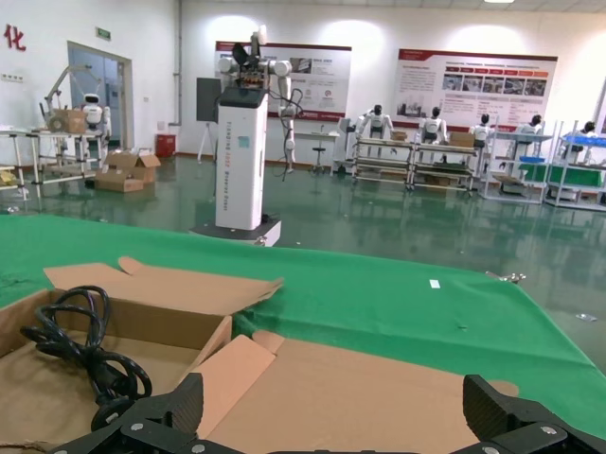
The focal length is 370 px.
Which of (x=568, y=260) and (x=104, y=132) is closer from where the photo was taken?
(x=568, y=260)

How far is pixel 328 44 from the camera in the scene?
647.4 cm

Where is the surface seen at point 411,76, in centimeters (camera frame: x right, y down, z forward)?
(184.0, -265.3, 638.8)

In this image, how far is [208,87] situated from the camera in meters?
6.754

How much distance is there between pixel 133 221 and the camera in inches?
140.07

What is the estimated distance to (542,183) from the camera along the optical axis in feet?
17.986

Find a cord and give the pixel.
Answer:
(86,351)

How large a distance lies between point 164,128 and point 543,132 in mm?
6609

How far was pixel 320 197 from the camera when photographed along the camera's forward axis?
5.019 metres

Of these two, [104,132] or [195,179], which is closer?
[104,132]

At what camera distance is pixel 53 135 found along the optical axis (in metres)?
4.001

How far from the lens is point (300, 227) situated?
145.79 inches

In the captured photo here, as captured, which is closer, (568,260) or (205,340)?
(205,340)

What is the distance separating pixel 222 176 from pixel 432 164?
4.547 meters

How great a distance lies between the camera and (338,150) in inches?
265.72

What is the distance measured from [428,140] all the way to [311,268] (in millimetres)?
6113

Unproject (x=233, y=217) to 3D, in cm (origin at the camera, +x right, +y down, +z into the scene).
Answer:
(-50.0, -8.5, 259.4)

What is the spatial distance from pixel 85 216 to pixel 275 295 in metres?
3.703
